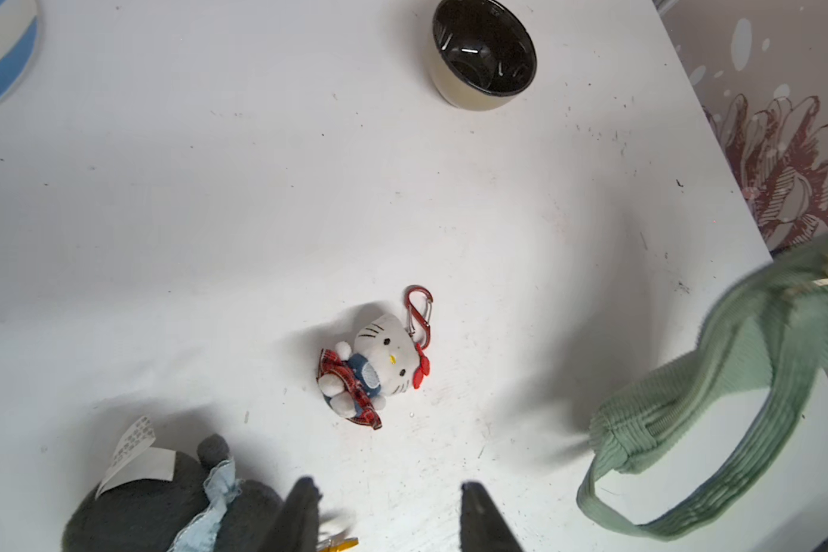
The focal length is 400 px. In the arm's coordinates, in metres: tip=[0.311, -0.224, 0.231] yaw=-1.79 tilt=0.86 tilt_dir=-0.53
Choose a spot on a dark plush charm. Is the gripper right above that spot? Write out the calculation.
Dark plush charm: pixel (151, 532)
Where the gripper would land: (292, 447)
Error right in the image ≈ -0.073 m
Error up in the image ≈ -0.033 m
Image right, in the arm's axes = (cos(yaw), sin(yaw)) = (cos(-1.79), sin(-1.79)) = (-0.217, -0.976)
Image up, in the arm's axes = (-sin(yaw), cos(yaw)) = (0.976, -0.217)
Move = error right × image right + error up × image up = -0.073 × (-0.217, -0.976) + (-0.033) × (0.976, -0.217) = (-0.016, 0.078) m
Target = tip + move = (0.311, -0.224) + (-0.016, 0.078) = (0.295, -0.146) m
Distance to move = √((-0.016)² + 0.078²) = 0.080 m
Lined up (within 0.02 m)? 0.080 ≥ 0.02, so no
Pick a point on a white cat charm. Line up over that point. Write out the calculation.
White cat charm: pixel (366, 362)
Where the gripper would land: (292, 447)
Error right in the image ≈ 0.043 m
Error up in the image ≈ 0.053 m
Image right, in the arm's axes = (cos(yaw), sin(yaw)) = (cos(-1.79), sin(-1.79)) = (-0.217, -0.976)
Image up, in the arm's axes = (-sin(yaw), cos(yaw)) = (0.976, -0.217)
Move = error right × image right + error up × image up = 0.043 × (-0.217, -0.976) + 0.053 × (0.976, -0.217) = (0.042, -0.053) m
Target = tip + move = (0.311, -0.224) + (0.042, -0.053) = (0.353, -0.277) m
Distance to move = √(0.042² + (-0.053)²) = 0.068 m
Lined up before the move (within 0.02 m)? 0.068 ≥ 0.02, so no
